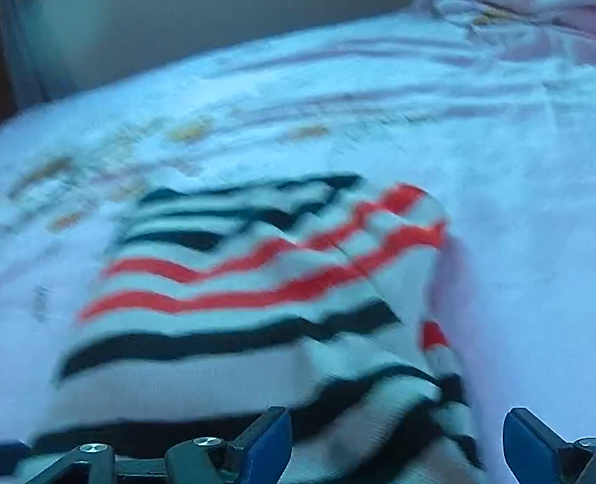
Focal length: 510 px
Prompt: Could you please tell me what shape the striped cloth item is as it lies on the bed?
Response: It is roughly rectangular, with soft, uneven edges.

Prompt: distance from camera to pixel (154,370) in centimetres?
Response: 22.6 cm

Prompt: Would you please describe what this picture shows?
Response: A folded knit garment with white, black and red stripes lies on a pale sheet with faint patterned patches, with parts of a dark and blue gripper visible at the bottom edge.

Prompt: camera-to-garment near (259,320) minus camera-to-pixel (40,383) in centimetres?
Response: -6.9 cm

